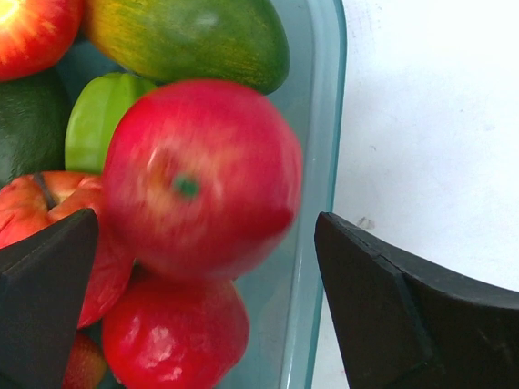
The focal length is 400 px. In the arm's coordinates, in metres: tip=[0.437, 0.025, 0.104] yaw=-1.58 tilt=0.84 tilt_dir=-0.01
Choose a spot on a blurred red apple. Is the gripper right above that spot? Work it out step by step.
Blurred red apple: at (203, 175)
Spot straight below the gripper: (204, 218)
Offset right in the picture ≈ 0.000 m
Offset up in the picture ≈ 0.017 m
Picture right, in the arm's axes = (cos(yaw), sin(yaw)) = (cos(-1.58), sin(-1.58)) = (-0.009, -1.000)
Picture up, in the arm's axes = (-sin(yaw), cos(yaw)) = (1.000, -0.009)
Move = offset right × picture right + offset up × picture up = 0.000 × (-0.009, -1.000) + 0.017 × (1.000, -0.009) = (0.017, 0.000) m
Goal = tip + move = (0.437, 0.025) + (0.017, 0.000) = (0.454, 0.025) m
Distance to move = √(0.017² + 0.000²) = 0.017 m
Lined up (within 0.02 m)? 0.017 < 0.02, so yes
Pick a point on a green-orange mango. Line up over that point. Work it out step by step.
Green-orange mango: at (185, 15)
Spot straight below the gripper: (204, 218)
Offset right in the picture ≈ -0.009 m
Offset up in the picture ≈ 0.083 m
Picture right, in the arm's axes = (cos(yaw), sin(yaw)) = (cos(-1.58), sin(-1.58)) = (-0.009, -1.000)
Picture up, in the arm's axes = (-sin(yaw), cos(yaw)) = (1.000, -0.009)
Move = offset right × picture right + offset up × picture up = -0.009 × (-0.009, -1.000) + 0.083 × (1.000, -0.009) = (0.083, 0.008) m
Goal = tip + move = (0.437, 0.025) + (0.083, 0.008) = (0.520, 0.033) m
Distance to move = √(0.083² + 0.008²) = 0.083 m
Lined up to begin with (within 0.02 m)? 0.083 ≥ 0.02, so no
